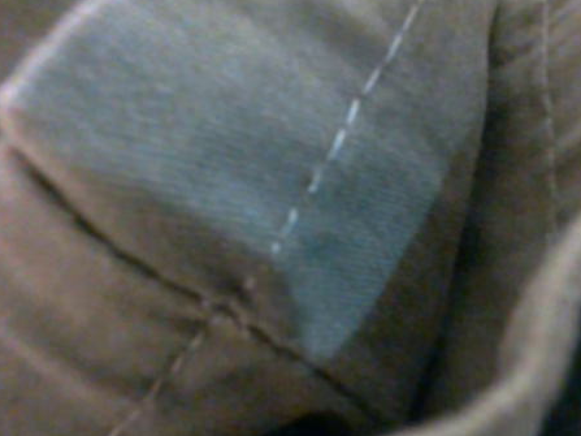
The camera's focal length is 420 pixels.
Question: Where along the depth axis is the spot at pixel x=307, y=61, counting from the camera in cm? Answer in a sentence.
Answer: In camera coordinates, the spot at pixel x=307, y=61 has a depth of 8.7 cm.

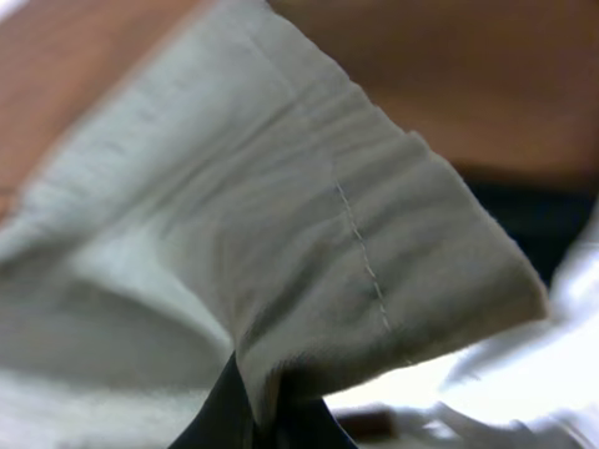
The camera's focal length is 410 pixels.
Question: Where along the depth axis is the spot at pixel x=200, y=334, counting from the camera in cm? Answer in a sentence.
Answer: In camera coordinates, the spot at pixel x=200, y=334 has a depth of 24.3 cm.

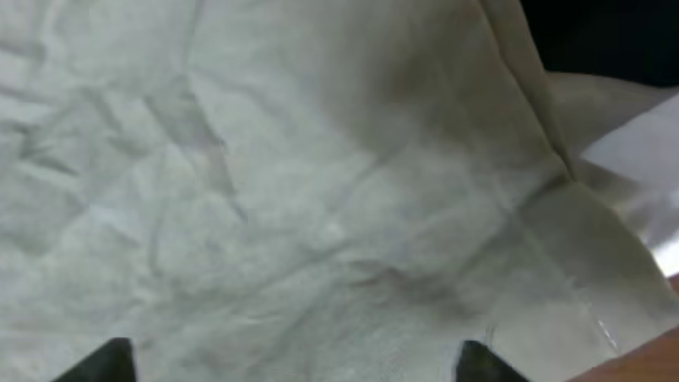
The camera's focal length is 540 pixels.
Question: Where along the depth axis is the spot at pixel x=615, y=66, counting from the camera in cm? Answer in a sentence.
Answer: In camera coordinates, the spot at pixel x=615, y=66 has a depth of 16.4 cm.

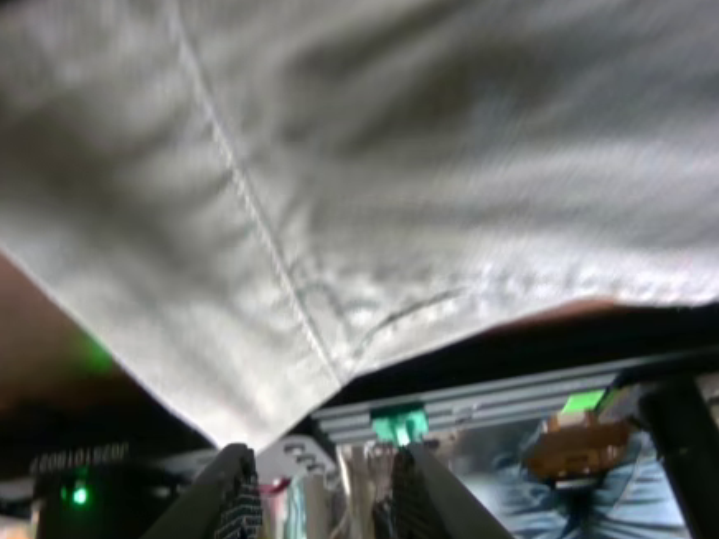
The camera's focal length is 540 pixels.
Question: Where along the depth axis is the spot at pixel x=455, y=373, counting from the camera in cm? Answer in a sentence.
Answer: In camera coordinates, the spot at pixel x=455, y=373 has a depth of 21.3 cm.

